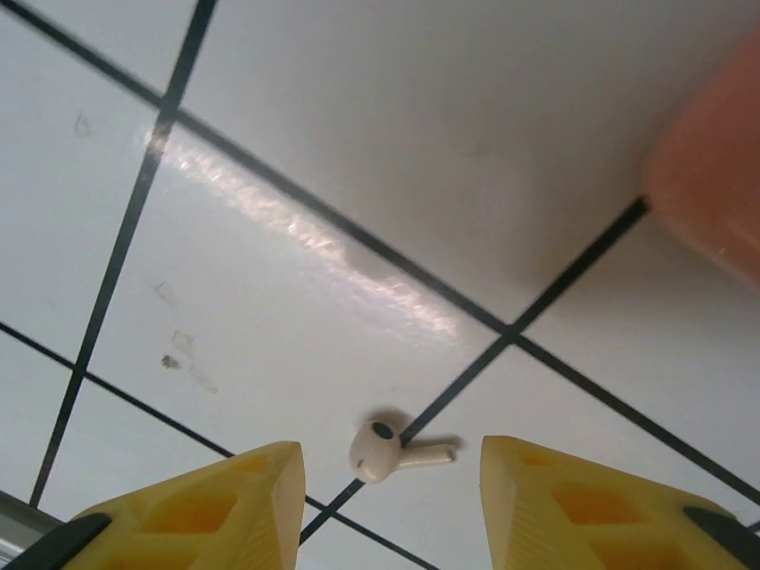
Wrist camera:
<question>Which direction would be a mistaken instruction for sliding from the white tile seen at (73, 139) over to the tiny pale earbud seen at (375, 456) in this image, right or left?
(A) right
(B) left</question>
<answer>(B) left</answer>
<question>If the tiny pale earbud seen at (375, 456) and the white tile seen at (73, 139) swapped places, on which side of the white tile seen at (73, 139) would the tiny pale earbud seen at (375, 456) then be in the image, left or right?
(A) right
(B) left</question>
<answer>(B) left</answer>
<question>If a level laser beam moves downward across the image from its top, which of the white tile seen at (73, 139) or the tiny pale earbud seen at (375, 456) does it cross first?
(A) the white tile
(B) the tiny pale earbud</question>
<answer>(A) the white tile</answer>
